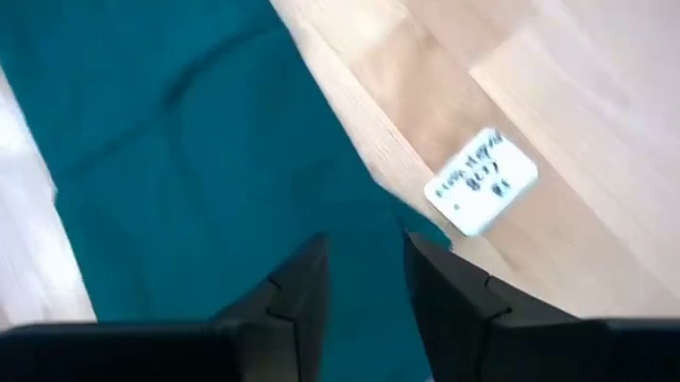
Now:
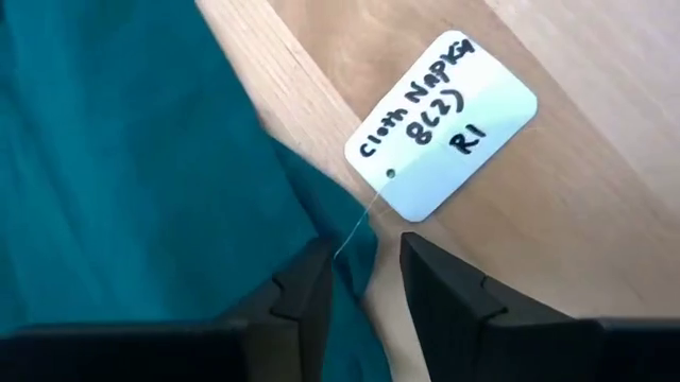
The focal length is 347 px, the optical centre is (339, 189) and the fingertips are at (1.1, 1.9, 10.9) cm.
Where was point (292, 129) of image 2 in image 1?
[389, 178]
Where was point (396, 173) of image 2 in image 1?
[460, 206]
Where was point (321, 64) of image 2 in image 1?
[410, 140]
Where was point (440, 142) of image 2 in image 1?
[486, 190]
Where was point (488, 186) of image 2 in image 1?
[515, 216]
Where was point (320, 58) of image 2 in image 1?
[409, 137]
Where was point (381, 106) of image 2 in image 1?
[450, 168]
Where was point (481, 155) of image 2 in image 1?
[509, 198]
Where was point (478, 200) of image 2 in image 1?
[510, 224]
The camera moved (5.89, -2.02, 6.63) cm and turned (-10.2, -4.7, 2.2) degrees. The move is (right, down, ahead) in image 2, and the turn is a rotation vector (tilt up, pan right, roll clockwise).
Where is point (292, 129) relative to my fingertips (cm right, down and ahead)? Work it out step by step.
Same point in image 1: (389, 178)
Lens distortion: small
With the camera's turn undone = (389, 178) rotated by (10.2, 4.7, -2.2) degrees = (418, 112)
Parallax in x = 418 - 292 = 126 px
Pixels from centre = 418 - 339 = 79 px
Depth = (focal length * move right - pixels from centre * move ahead) / parallax = (347 * 5.89 - 79 * 6.63) / 126 = (2043.83 - 523.77) / 126 = 1520.06 / 126 = 12.1 cm
Right of the camera = (x - centre x) * depth / focal length = (292 - 339) * 12.1 / 347 = -1.6 cm
Down from the camera = (y - centre y) * depth / focal length = (129 - 189) * 12.1 / 347 = -2.1 cm
From the fingertips = (right, down, depth) - fingertips = (-1.6, -2.1, 12.1) - (1.1, 1.9, 10.9) = (-2.7, -4.0, 1.2) cm
Between the fingers? no
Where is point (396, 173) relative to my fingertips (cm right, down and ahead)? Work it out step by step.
Same point in image 1: (460, 206)
Lens distortion: small
With the camera's turn undone = (460, 206) rotated by (10.2, 4.7, -2.2) degrees = (494, 138)
Parallax in x = 494 - 396 = 98 px
Pixels from centre = 494 - 339 = 155 px
Depth = (focal length * move right - pixels from centre * move ahead) / parallax = (347 * 5.89 - 155 * 6.63) / 98 = (2043.83 - 1027.65) / 98 = 1016.18 / 98 = 10.4 cm
Right of the camera = (x - centre x) * depth / focal length = (396 - 339) * 10.4 / 347 = 1.7 cm
Down from the camera = (y - centre y) * depth / focal length = (173 - 189) * 10.4 / 347 = -0.5 cm
From the fingertips = (right, down, depth) - fingertips = (1.7, -0.5, 10.4) - (1.1, 1.9, 10.9) = (0.6, -2.4, -0.5) cm
Between the fingers? no
